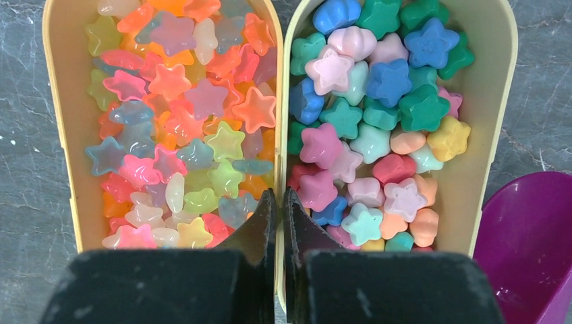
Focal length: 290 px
What distance is the purple scoop from the robot's fingertips? Answer: approx. 0.134 meters
